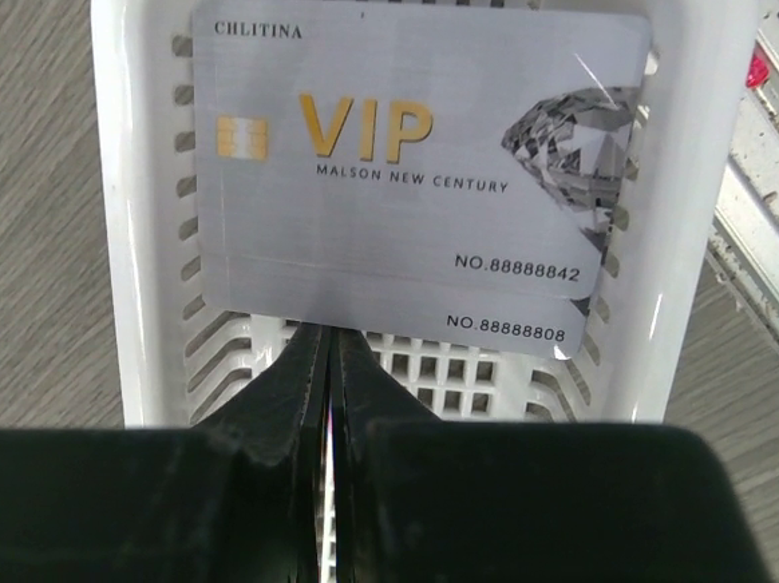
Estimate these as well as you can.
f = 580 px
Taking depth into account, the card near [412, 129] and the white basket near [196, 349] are 3 in apart.
